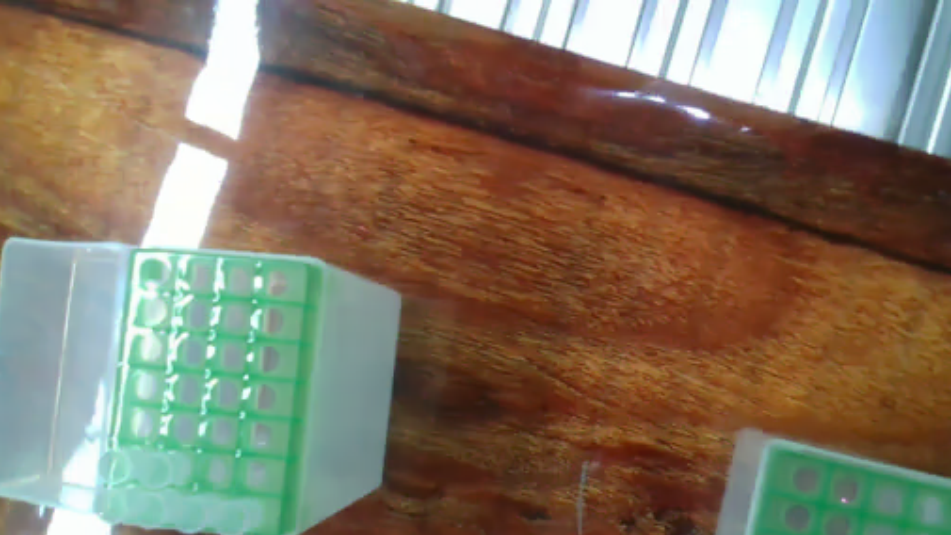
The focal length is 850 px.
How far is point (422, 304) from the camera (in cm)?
51.0
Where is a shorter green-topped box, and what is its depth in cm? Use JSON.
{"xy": [226, 375], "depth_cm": 37.5}
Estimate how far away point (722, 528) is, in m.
0.499
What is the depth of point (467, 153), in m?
0.512
